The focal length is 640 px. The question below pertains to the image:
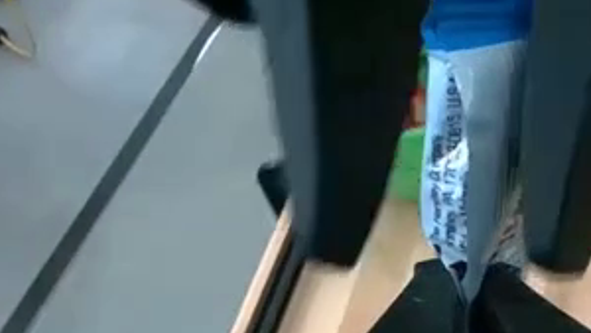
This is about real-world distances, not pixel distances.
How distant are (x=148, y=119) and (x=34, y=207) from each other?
0.41m

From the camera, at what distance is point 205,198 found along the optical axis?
1.81 metres

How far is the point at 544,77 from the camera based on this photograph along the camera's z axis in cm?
7.8

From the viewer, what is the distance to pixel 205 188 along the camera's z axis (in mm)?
1836

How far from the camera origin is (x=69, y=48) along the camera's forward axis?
2.42m

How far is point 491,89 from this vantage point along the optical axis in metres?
0.09

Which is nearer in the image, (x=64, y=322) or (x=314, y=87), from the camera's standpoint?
(x=314, y=87)

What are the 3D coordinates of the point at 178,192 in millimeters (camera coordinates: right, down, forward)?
(-314, 73, 1856)

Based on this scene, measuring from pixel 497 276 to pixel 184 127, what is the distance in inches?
76.79

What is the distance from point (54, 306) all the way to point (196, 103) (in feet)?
2.32

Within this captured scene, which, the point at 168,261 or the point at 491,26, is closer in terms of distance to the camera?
the point at 491,26

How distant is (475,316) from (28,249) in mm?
1964

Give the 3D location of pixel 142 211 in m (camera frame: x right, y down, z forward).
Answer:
(-0.407, 0.126, 1.849)

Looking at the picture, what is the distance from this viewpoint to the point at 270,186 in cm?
64.6

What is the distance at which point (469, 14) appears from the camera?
0.09 metres

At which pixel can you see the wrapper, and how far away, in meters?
(459, 265), 0.093 meters

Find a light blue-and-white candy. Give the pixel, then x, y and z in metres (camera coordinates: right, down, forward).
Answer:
[473, 117], at (0.025, -0.007, 0.087)

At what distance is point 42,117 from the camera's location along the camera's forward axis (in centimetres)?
223.3

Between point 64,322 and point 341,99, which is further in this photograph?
point 64,322
